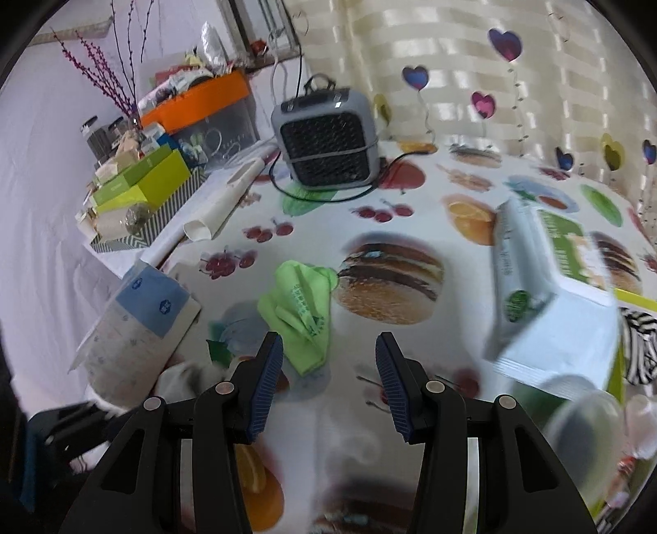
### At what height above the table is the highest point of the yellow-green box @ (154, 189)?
8.2 cm.

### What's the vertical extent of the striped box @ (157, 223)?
1.6 cm.

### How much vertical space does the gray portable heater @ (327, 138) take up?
12.9 cm.

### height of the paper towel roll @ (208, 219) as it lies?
3.7 cm.

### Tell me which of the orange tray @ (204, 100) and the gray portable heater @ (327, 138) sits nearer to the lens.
The gray portable heater.

